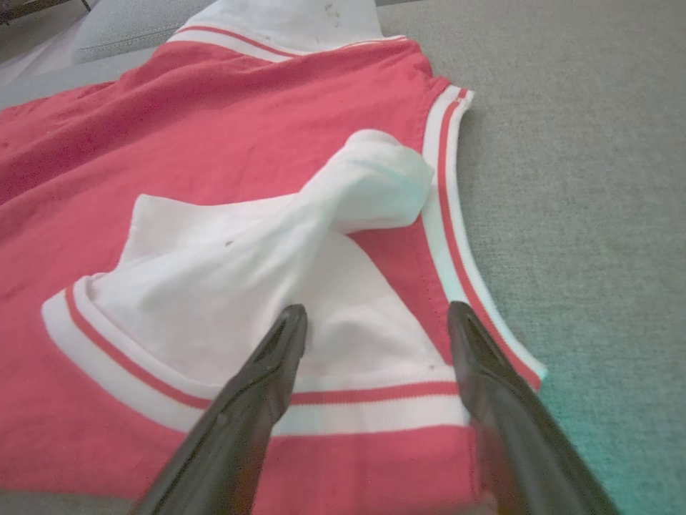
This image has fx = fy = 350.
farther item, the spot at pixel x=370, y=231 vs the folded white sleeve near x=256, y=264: The spot at pixel x=370, y=231
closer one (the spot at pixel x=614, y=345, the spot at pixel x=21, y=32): The spot at pixel x=614, y=345
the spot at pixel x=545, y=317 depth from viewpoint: 4 inches
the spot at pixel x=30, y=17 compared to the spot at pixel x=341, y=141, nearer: The spot at pixel x=341, y=141
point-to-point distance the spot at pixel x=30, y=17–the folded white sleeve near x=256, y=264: 112 inches
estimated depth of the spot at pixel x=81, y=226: 7 inches
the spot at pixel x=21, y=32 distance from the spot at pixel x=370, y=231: 105 inches
